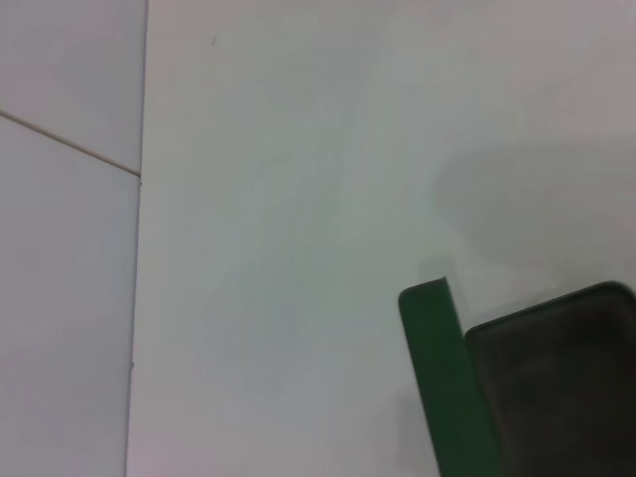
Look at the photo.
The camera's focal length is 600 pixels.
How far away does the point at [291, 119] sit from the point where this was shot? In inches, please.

14.3 inches

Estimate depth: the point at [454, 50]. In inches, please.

12.0 inches

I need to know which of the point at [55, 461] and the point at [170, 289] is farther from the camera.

The point at [170, 289]

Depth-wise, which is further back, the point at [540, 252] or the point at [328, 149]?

The point at [328, 149]

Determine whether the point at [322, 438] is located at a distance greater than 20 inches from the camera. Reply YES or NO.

NO

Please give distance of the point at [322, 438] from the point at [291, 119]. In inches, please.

7.2 inches

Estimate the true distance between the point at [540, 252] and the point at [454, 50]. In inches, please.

4.5 inches

